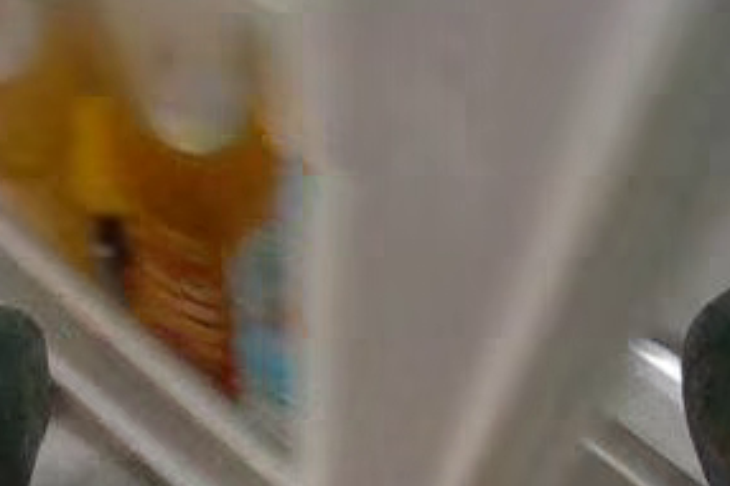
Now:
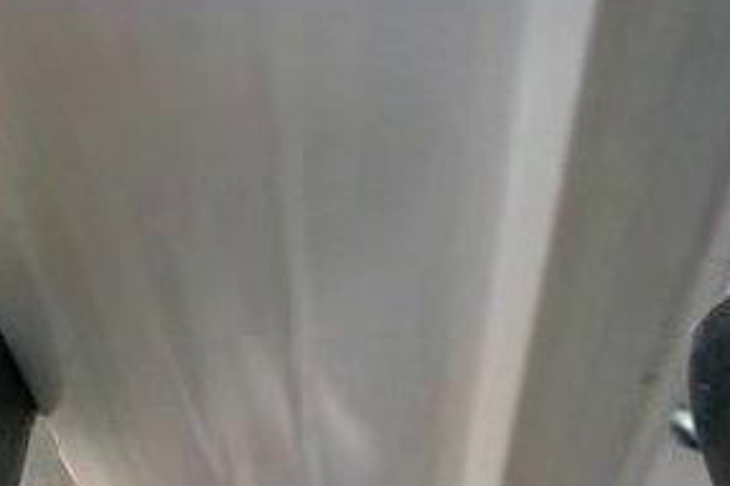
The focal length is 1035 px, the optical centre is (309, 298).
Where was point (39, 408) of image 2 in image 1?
on the gripper
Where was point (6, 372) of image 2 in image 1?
on the gripper
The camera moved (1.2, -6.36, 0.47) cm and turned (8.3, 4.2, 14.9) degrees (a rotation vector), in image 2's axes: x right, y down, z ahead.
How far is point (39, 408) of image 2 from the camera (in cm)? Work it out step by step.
In image 1: it moves with the camera, so can't triangulate
Depth: about 9.1 cm
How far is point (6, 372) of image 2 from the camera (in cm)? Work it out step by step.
In image 1: it moves with the camera, so can't triangulate
Depth: about 8.5 cm
